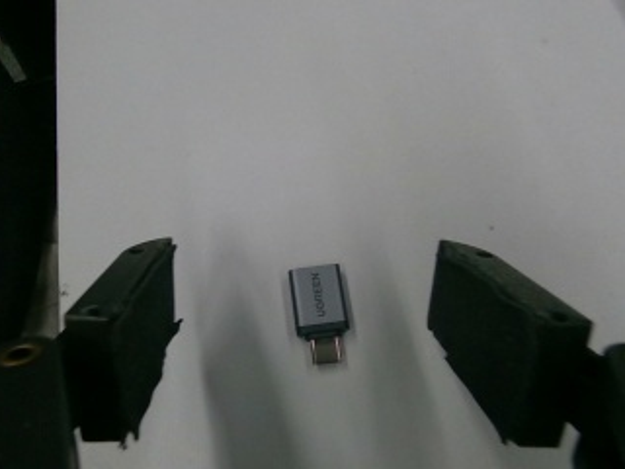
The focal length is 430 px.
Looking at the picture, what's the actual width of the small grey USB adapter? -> about 1.4 centimetres
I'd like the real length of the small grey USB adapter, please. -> about 2.7 centimetres
